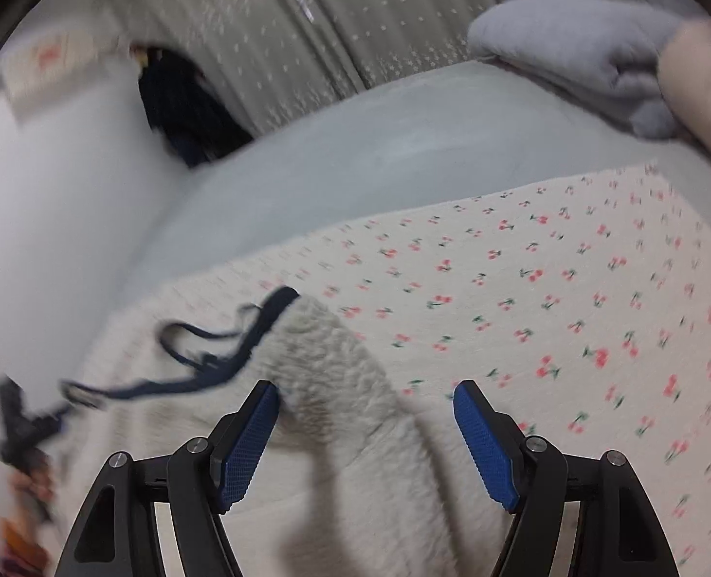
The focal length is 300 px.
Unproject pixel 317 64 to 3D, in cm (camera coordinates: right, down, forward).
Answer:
(-27.4, -152.6, 162.6)

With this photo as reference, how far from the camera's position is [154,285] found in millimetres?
583

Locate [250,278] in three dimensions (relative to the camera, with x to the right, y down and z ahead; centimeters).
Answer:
(-13.7, -1.4, 37.9)

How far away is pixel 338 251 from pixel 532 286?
20.4cm

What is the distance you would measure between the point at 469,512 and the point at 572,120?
551mm

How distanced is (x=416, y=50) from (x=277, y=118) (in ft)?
3.594

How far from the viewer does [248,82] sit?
1677mm

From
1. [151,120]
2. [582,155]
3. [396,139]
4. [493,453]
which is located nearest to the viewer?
[493,453]

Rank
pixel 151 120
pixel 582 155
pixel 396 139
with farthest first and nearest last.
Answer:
pixel 151 120 > pixel 396 139 > pixel 582 155

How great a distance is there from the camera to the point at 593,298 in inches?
6.72

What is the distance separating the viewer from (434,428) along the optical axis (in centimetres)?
16.0

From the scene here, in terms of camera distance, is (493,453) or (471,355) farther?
(471,355)

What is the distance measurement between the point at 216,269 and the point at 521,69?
91.7cm

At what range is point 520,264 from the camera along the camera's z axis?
0.722ft

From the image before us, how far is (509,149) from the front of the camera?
34.8cm

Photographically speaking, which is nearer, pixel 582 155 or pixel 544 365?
pixel 544 365

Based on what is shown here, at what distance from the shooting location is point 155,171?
64.12 inches

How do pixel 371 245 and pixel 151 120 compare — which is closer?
pixel 371 245

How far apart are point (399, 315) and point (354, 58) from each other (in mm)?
2084

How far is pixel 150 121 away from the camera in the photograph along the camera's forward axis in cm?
147.2

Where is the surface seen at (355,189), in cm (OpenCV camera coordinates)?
(0.0, -14.5, 42.8)

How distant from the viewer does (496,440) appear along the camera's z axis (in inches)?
2.93

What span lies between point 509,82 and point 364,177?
20.76 inches
